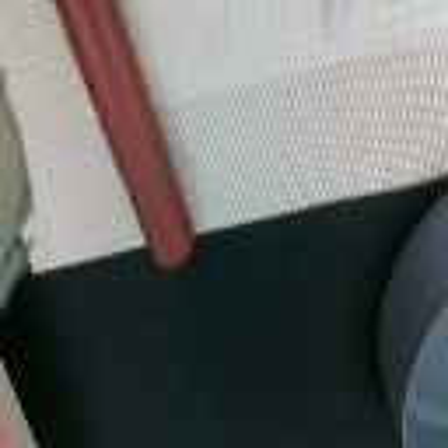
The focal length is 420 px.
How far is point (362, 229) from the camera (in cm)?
18.5
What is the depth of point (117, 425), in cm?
22.0
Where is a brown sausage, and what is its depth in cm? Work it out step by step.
Location: (96, 29)
Edge pixels: (108, 137), (154, 120)
Size in pixels = sqrt((154 - 108)**2 + (137 - 120)**2) = 49 px
True size ~ 1.8 cm
Depth = focal length * true size / size in pixels = 420 * 1.8 / 49 = 15.4 cm
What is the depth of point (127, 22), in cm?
16.1
